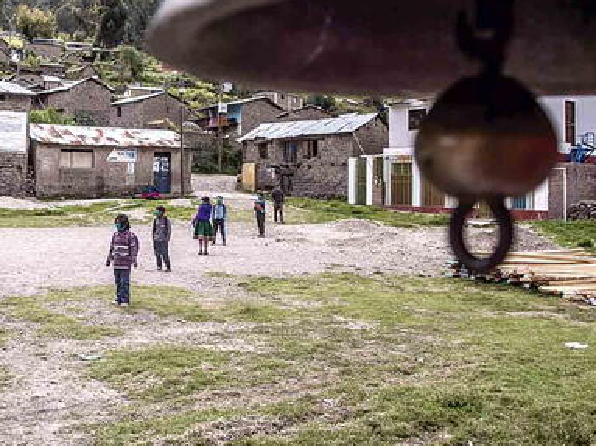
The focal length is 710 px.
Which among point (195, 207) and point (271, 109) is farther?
point (271, 109)

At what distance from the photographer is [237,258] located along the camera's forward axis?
17.0m

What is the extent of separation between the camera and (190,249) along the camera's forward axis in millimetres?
18820

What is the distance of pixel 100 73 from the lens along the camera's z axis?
219 ft

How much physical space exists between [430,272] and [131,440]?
37.0ft

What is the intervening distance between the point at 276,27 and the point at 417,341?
797 centimetres

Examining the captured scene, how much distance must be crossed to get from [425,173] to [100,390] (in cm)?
607

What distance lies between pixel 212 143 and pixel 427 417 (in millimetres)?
45090

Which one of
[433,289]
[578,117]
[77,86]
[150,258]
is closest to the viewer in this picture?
[433,289]

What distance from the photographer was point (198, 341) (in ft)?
28.0

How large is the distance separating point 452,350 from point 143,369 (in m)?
3.56

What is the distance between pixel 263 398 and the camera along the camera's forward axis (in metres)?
6.38

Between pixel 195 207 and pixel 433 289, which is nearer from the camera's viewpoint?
pixel 433 289

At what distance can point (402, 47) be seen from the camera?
4.71ft

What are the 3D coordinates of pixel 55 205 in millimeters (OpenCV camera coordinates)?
(-10573, -742, 30152)

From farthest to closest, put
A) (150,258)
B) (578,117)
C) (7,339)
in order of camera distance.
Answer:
1. (578,117)
2. (150,258)
3. (7,339)

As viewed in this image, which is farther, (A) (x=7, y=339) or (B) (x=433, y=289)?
(B) (x=433, y=289)

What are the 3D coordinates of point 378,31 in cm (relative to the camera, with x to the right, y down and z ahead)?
(16, -38, 140)

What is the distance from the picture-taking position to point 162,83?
68.1 metres

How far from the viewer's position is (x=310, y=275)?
48.1ft

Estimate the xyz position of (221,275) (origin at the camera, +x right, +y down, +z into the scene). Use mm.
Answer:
(-1538, 1061, 14170)

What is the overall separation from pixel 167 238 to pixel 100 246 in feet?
16.5

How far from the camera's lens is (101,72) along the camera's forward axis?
68.1 m
